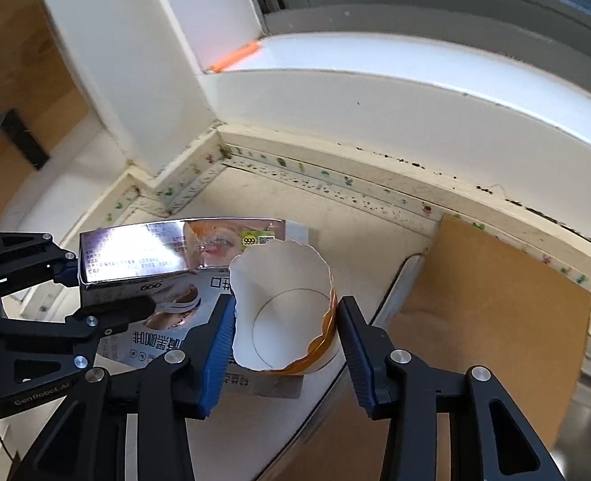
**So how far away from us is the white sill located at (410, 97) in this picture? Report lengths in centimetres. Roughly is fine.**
18 centimetres.

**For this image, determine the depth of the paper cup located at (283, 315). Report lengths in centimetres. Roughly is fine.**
11 centimetres.

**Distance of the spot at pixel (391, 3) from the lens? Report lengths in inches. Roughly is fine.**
9 inches.

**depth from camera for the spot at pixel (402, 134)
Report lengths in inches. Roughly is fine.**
8 inches.

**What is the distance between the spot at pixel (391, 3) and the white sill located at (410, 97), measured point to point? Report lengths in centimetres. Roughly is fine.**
17 centimetres.

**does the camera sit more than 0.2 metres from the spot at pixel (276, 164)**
Yes.

